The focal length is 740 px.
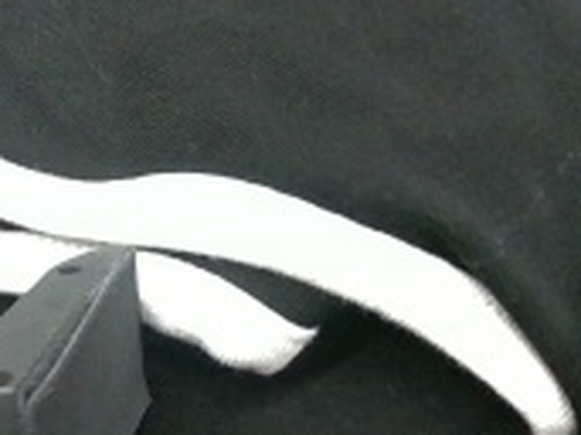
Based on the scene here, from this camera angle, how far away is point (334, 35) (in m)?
0.166

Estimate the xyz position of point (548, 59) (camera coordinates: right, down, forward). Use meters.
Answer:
(0.057, -0.035, 0.161)

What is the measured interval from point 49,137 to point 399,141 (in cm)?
6.8

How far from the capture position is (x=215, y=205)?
0.124m

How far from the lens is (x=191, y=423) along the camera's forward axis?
0.347ft

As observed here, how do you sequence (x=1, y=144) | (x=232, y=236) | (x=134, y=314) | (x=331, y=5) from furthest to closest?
(x=331, y=5)
(x=1, y=144)
(x=232, y=236)
(x=134, y=314)

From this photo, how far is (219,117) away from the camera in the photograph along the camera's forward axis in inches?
5.94

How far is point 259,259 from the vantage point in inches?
4.63

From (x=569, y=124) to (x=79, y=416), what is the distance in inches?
4.46

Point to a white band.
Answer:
(280, 219)

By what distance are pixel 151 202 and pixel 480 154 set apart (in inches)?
2.51

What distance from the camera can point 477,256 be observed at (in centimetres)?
12.2

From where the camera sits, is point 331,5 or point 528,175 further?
point 331,5

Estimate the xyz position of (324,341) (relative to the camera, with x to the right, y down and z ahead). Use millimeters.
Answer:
(5, 20, 116)

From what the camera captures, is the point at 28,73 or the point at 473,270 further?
the point at 28,73

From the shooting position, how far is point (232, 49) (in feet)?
0.534

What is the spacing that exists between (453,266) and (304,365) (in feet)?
0.099

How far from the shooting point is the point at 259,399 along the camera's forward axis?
11.0cm
